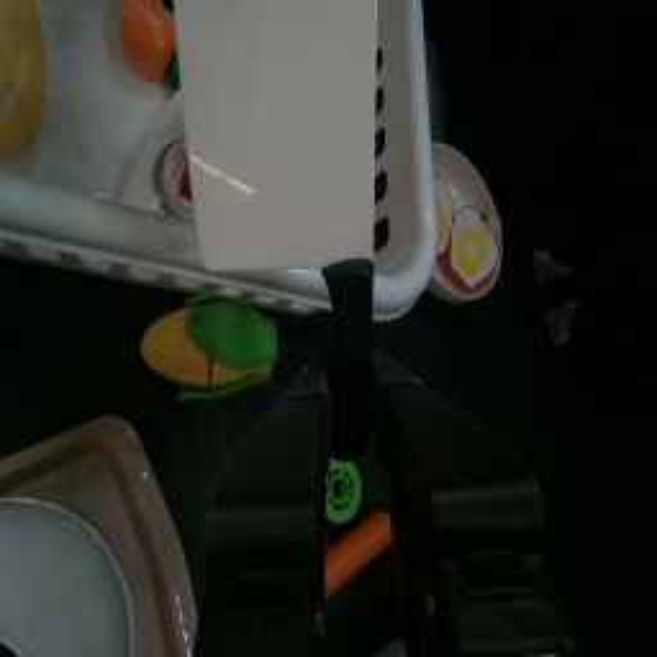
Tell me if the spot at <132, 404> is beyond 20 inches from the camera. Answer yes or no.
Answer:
no
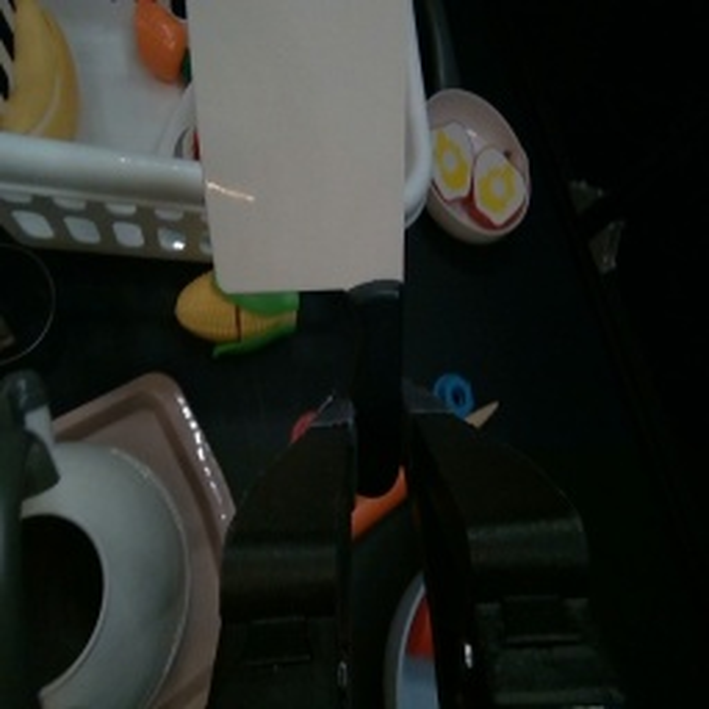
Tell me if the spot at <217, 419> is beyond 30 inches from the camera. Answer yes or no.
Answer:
no
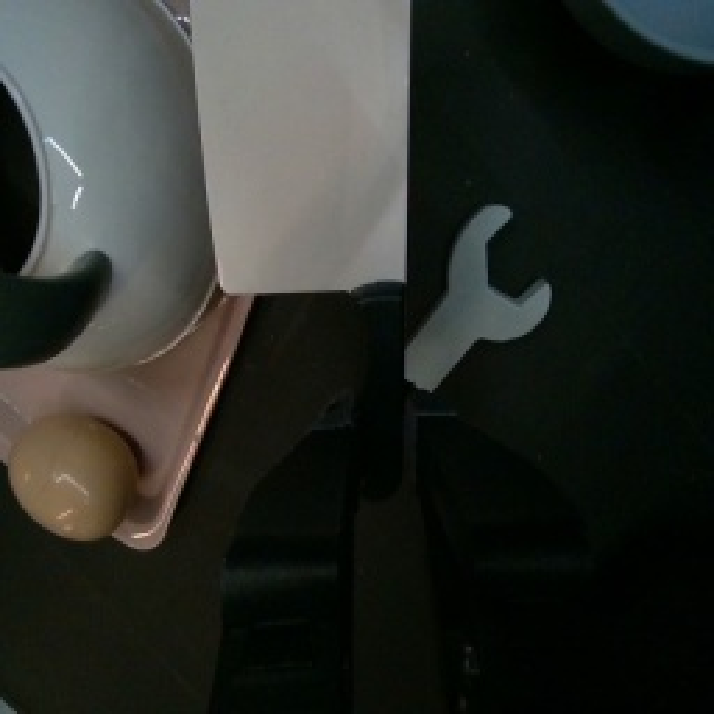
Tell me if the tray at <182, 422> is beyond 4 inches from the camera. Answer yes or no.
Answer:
yes
